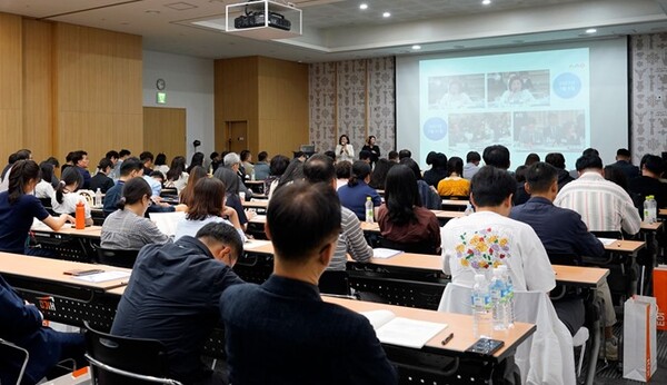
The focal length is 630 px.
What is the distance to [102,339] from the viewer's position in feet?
7.11

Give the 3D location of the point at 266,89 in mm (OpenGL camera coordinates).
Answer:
(-1625, 2484, -15336)

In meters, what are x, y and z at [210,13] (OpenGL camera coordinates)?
(-2.04, 2.96, -10.53)

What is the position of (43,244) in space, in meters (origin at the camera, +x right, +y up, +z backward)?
(-2.57, -0.46, -5.63)

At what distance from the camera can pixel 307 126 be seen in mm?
16797

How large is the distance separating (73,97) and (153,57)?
10.5ft

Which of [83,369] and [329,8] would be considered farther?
[329,8]

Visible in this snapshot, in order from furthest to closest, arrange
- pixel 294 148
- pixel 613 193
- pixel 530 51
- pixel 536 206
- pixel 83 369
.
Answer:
pixel 294 148 > pixel 530 51 > pixel 613 193 > pixel 536 206 > pixel 83 369

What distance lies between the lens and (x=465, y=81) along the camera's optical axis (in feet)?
46.5

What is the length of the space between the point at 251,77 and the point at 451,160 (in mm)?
8339

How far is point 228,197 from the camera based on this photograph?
206 inches

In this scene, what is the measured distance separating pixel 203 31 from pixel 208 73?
3713 mm

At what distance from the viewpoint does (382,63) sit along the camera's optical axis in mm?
15484

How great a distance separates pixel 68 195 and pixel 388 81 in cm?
1016

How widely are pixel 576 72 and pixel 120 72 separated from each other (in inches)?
359

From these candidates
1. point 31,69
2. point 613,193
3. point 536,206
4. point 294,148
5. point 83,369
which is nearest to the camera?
point 83,369

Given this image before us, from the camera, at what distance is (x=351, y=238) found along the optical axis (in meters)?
3.80

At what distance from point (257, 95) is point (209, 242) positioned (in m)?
13.0

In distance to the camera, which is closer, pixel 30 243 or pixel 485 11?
pixel 30 243

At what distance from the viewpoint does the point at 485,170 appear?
307 cm

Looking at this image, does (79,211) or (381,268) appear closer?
(381,268)

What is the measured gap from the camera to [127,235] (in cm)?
431

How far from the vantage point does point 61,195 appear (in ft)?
21.2
